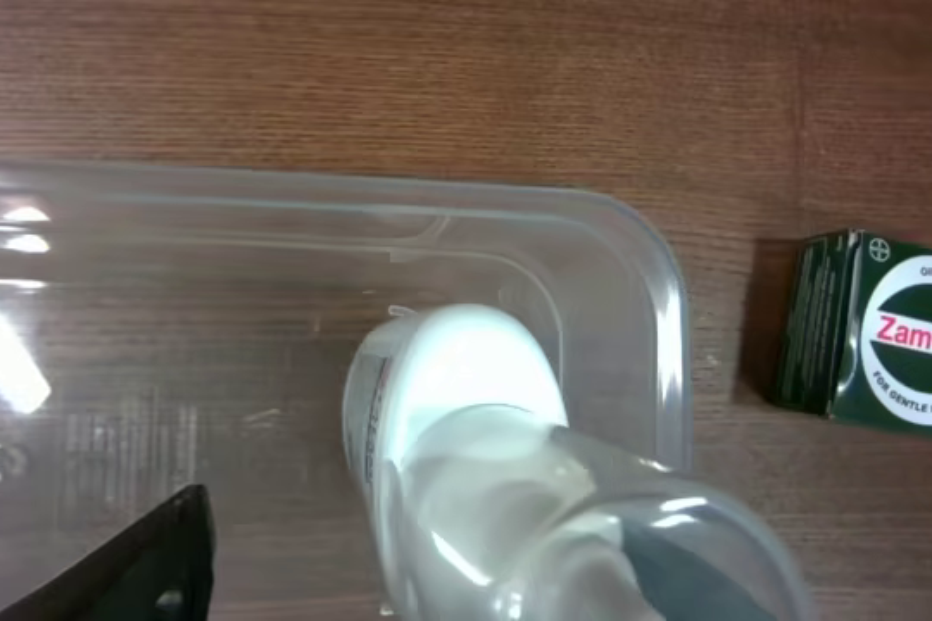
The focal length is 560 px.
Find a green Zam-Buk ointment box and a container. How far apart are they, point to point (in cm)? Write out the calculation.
Green Zam-Buk ointment box: pixel (875, 344), depth: about 17.9 cm
Container: pixel (125, 311), depth: about 17.6 cm
Difference across the image: about 24.0 cm
Depth difference = 17.9 - 17.6 = 0.3 cm
Straight-line distance = sqrt(difference across the image^2 + depth difference^2) = sqrt(24.0^2 + 0.3^2) = 24.0 cm
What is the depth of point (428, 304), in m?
0.188
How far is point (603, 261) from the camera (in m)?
0.197
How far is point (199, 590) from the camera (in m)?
0.087
